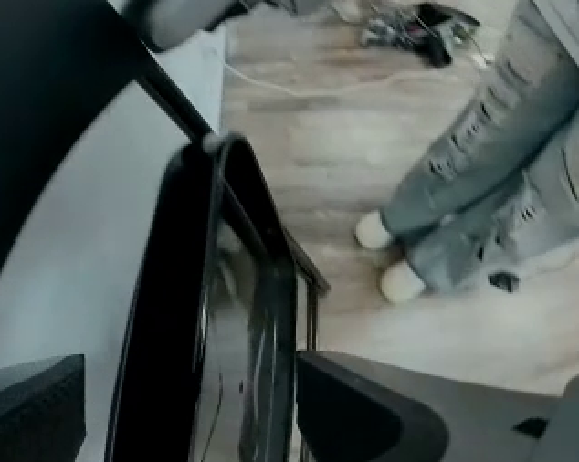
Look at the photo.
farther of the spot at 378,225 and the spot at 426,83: The spot at 426,83.
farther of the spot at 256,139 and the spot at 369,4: The spot at 369,4.
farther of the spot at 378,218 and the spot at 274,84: The spot at 274,84.
